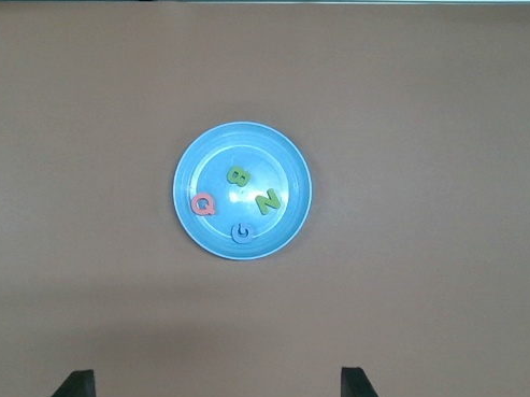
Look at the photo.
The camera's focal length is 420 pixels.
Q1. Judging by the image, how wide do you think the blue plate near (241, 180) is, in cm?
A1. My estimate is 19.7 centimeters.

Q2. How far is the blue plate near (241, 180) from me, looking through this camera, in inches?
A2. Close to 24.2 inches.

